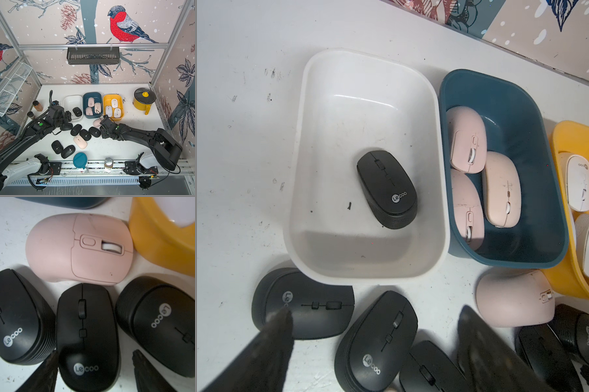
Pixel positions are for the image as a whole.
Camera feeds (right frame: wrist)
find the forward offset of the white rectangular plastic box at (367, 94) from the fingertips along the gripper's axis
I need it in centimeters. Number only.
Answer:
28.2
